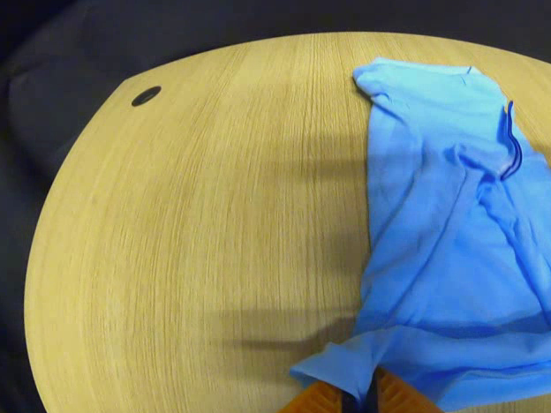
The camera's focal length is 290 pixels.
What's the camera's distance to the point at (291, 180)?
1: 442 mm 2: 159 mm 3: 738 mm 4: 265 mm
4
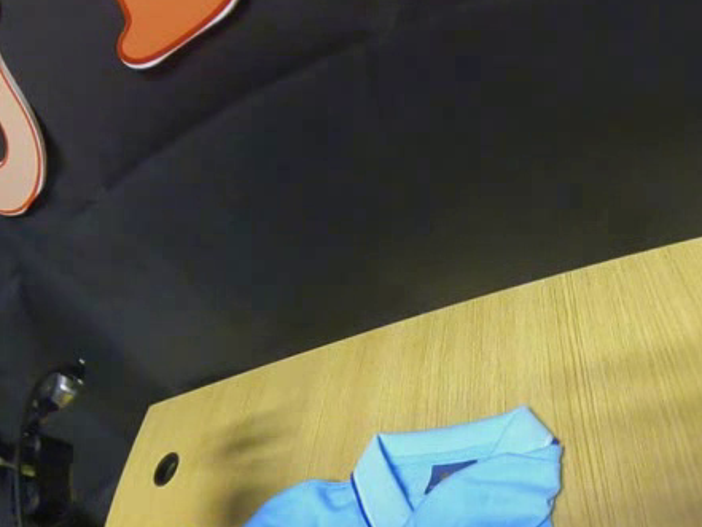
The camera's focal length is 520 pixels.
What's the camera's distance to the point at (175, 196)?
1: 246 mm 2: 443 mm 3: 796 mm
2
